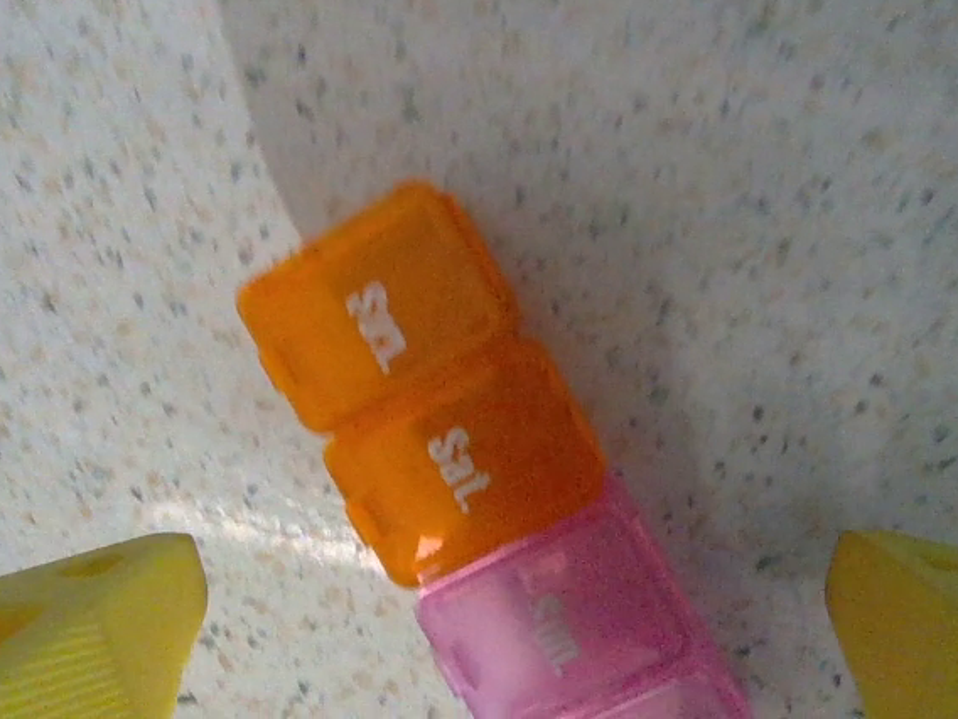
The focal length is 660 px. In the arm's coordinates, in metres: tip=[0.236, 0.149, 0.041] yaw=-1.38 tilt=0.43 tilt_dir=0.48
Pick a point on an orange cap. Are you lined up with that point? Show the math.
Orange cap: at (473, 461)
Spot straight below the gripper: (522, 533)
Gap right in the image ≈ -0.008 m
Gap up in the image ≈ 0.012 m
Image right, in the arm's axes = (cos(yaw), sin(yaw)) = (cos(-1.38), sin(-1.38)) = (0.190, -0.982)
Image up, in the arm's axes = (-sin(yaw), cos(yaw)) = (0.982, 0.190)
Move = gap right × image right + gap up × image up = -0.008 × (0.190, -0.982) + 0.012 × (0.982, 0.190) = (0.010, 0.010) m
New position = tip + move = (0.236, 0.149) + (0.010, 0.010) = (0.246, 0.159) m
Length of the move = √(0.010² + 0.010²) = 0.014 m
Lined up (within 0.02 m)? 0.014 < 0.02, so yes
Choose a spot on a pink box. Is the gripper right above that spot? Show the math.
Pink box: at (570, 625)
Spot straight below the gripper: (522, 533)
Gap right in the image ≈ 0.007 m
Gap up in the image ≈ -0.016 m
Image right, in the arm's axes = (cos(yaw), sin(yaw)) = (cos(-1.38), sin(-1.38)) = (0.190, -0.982)
Image up, in the arm's axes = (-sin(yaw), cos(yaw)) = (0.982, 0.190)
Move = gap right × image right + gap up × image up = 0.007 × (0.190, -0.982) + (-0.016) × (0.982, 0.190) = (-0.014, -0.010) m
New position = tip + move = (0.236, 0.149) + (-0.014, -0.010) = (0.222, 0.139) m
Length of the move = √((-0.014)² + (-0.010)²) = 0.017 m
Lined up (within 0.02 m)? 0.017 < 0.02, so yes
